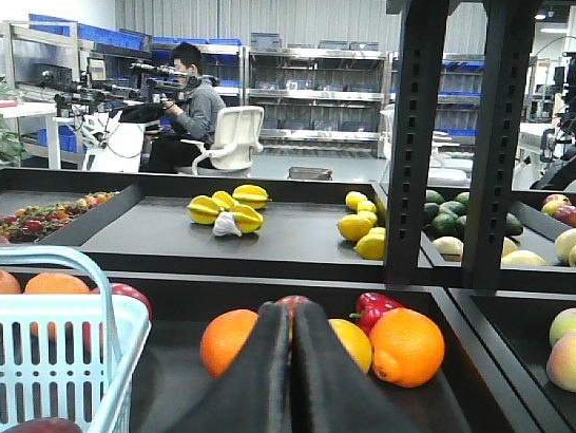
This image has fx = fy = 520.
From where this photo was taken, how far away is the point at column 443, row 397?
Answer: approx. 65.7 centimeters
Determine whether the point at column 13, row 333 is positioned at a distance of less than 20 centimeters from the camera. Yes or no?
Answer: no
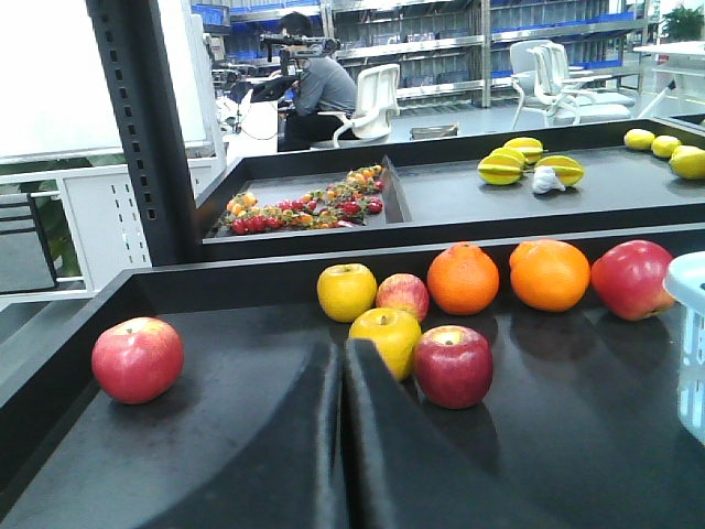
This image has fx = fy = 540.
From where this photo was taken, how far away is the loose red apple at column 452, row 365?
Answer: approx. 53.1 centimeters
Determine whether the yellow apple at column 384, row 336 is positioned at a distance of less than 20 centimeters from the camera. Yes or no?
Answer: no
